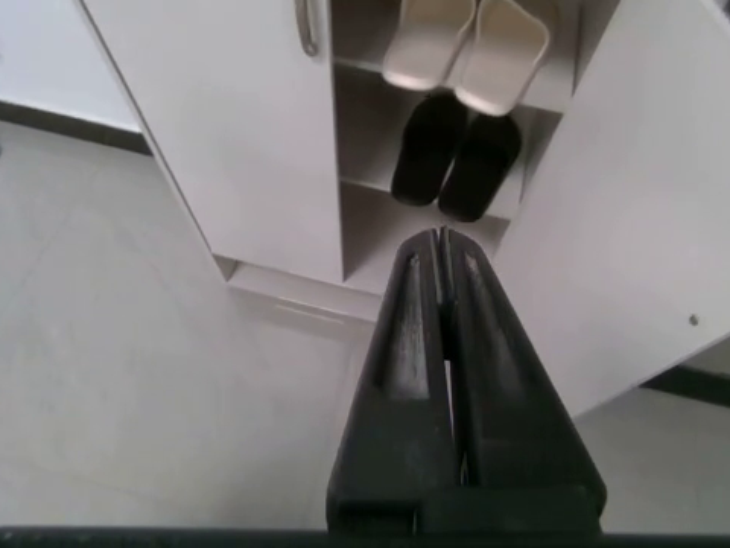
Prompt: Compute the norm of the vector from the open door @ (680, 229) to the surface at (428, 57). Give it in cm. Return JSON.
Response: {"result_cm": 35.6}

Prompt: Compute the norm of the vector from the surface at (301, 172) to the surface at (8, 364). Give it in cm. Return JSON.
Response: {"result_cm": 81.4}

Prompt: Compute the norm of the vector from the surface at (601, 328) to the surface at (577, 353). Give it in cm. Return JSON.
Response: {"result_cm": 8.0}

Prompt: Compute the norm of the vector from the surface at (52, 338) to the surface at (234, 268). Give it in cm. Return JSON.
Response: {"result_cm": 40.4}

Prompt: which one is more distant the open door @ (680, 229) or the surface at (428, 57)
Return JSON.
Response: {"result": "surface at (428, 57)"}

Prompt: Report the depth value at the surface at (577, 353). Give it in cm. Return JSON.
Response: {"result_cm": 62.0}

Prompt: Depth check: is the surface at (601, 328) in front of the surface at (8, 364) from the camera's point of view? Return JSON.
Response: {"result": true}

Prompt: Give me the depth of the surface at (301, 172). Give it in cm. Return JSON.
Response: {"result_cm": 71.8}

